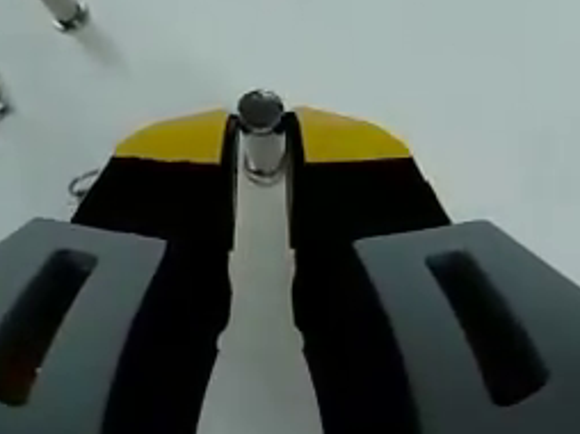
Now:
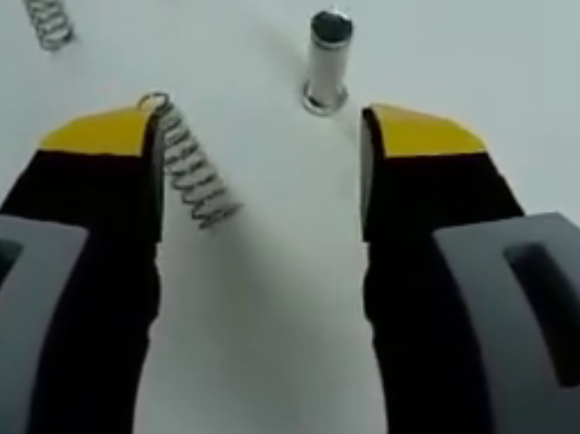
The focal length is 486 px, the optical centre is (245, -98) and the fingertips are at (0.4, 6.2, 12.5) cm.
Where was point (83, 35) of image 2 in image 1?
[18, 107]
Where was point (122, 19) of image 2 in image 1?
[55, 88]
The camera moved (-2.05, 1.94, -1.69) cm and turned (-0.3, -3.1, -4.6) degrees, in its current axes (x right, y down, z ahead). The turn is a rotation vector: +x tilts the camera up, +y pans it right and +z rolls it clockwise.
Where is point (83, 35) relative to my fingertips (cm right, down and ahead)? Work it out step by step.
Match in image 1: (18, 107)
Lens distortion: too large to triangulate
Estimated depth ≈ 19.3 cm
Right of the camera ≈ -6.9 cm
Down from the camera ≈ 5.7 cm
From the fingertips = (right, down, depth) - fingertips = (-6.9, 5.7, 19.3) - (0.4, 6.2, 12.5) = (-7.3, -0.5, 6.8) cm
Between the fingers? no
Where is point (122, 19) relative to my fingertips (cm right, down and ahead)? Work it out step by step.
Match in image 1: (55, 88)
Lens distortion: too large to triangulate
Estimated depth ≈ 19.7 cm
Right of the camera ≈ -5.2 cm
Down from the camera ≈ 5.0 cm
From the fingertips = (right, down, depth) - fingertips = (-5.2, 5.0, 19.7) - (0.4, 6.2, 12.5) = (-5.6, -1.2, 7.2) cm
Between the fingers? no
